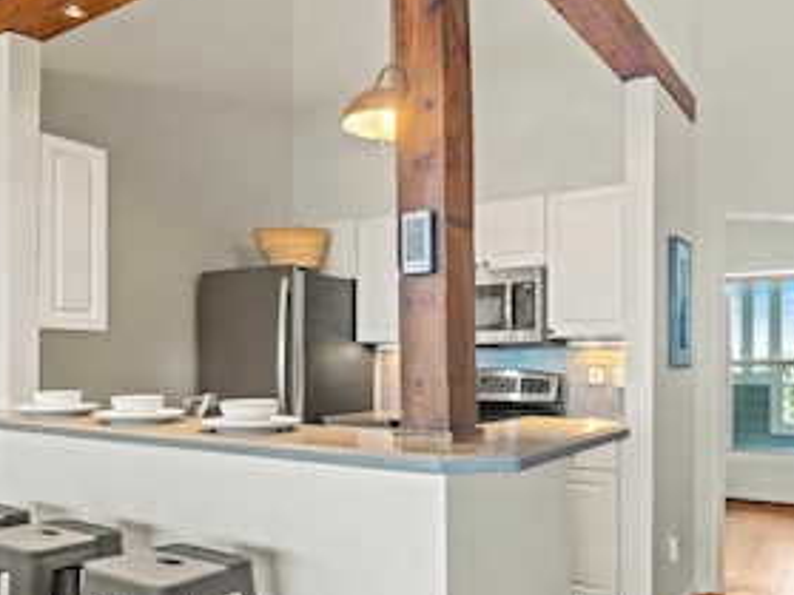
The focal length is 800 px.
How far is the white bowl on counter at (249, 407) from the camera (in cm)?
239.8
